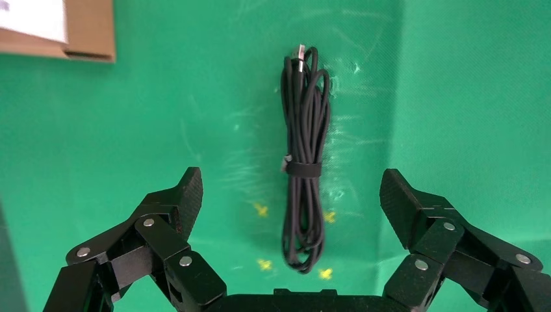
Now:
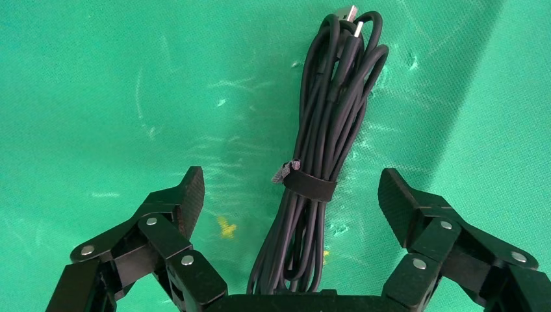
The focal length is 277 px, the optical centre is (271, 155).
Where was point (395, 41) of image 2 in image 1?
[338, 57]
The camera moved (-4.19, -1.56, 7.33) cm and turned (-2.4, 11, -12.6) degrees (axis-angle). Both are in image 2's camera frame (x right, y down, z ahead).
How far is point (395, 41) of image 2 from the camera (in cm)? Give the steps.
In image 1: (338, 57)
Lens distortion: small
Corrected for the turn = (338, 57) rotated by (2.4, -11, 12.6) degrees = (305, 58)
Disparity in x = 305 - 395 = -90 px
Pixels from centre = 305 - 271 = 34 px
Depth = (focal length * move right - pixels from centre * move ahead) / disparity = (277 * (-4.19) - 34 * 7.33) / (-90) = (-1160.63 - 249.22) / (-90) = -1409.85 / (-90) = 15.7 cm
